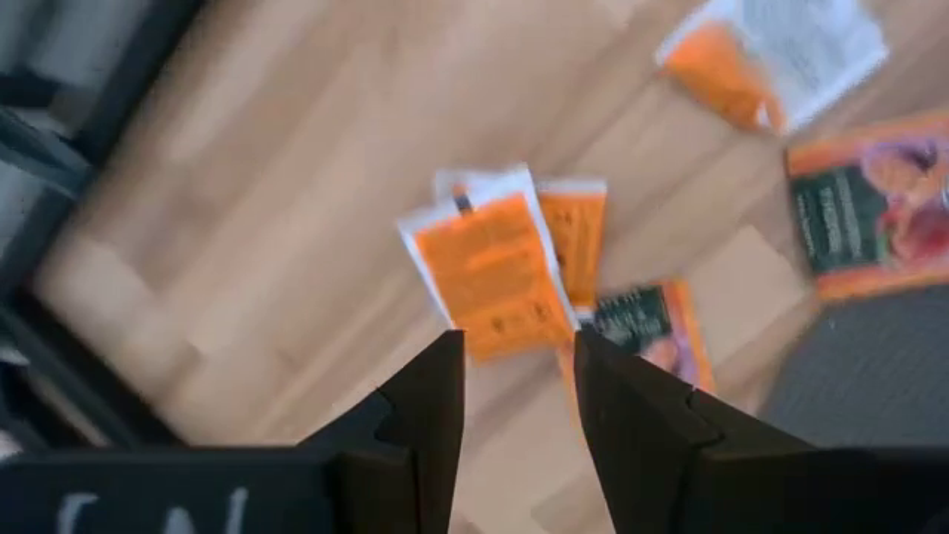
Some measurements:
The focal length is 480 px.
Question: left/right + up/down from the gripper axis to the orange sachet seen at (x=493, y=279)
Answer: Left 0.4 centimetres, down 2.3 centimetres

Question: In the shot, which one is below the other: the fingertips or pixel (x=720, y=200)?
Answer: The fingertips

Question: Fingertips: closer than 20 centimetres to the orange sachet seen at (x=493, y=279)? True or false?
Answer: True

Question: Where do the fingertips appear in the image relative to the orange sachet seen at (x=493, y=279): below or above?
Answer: Below

